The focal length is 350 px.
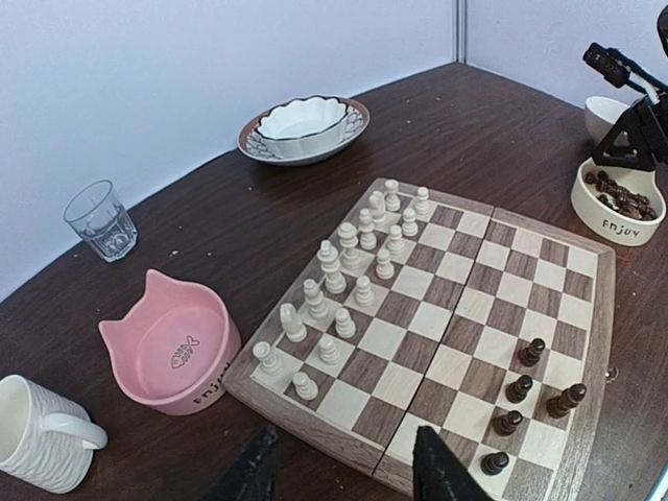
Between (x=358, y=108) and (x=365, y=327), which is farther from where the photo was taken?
(x=358, y=108)

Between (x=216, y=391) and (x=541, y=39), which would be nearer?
(x=216, y=391)

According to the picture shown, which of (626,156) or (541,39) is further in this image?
(541,39)

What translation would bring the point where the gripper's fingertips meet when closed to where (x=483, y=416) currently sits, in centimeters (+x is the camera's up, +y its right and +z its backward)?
(-5.7, 9.8, -12.6)

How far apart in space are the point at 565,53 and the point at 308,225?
0.656m

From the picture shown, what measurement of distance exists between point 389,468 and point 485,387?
0.091 m

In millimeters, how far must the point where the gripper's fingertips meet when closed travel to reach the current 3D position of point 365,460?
145

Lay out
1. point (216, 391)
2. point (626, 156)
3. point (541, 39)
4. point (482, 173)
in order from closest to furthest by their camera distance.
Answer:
1. point (216, 391)
2. point (626, 156)
3. point (482, 173)
4. point (541, 39)

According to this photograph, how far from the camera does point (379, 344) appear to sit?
10.62 inches

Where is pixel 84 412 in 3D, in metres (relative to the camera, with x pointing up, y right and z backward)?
(-0.154, -0.263, -0.266)

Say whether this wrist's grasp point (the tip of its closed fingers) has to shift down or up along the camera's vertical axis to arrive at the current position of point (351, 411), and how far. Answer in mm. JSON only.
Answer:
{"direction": "down", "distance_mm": 55}

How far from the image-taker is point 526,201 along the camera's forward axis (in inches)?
15.24

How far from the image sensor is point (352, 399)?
0.798 ft

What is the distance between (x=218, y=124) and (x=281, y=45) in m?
0.177

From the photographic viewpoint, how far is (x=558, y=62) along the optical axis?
0.572 meters

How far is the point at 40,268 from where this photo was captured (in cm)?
45.9

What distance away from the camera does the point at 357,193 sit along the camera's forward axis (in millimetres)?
435

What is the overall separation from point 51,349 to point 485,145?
0.669 metres

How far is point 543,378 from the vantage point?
0.229 meters

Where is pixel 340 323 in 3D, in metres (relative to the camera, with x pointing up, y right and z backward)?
(-0.047, -0.002, -0.266)

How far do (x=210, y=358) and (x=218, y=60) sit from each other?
46.1cm

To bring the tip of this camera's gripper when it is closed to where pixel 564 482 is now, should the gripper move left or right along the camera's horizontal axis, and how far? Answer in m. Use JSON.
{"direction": "right", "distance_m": 0.150}

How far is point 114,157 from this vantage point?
464 mm

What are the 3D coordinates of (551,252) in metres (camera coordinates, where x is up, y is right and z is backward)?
(0.009, 0.204, -0.303)

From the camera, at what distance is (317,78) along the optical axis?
605 mm

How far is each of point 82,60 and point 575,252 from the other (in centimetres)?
67.0

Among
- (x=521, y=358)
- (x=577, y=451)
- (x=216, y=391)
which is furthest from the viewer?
(x=216, y=391)
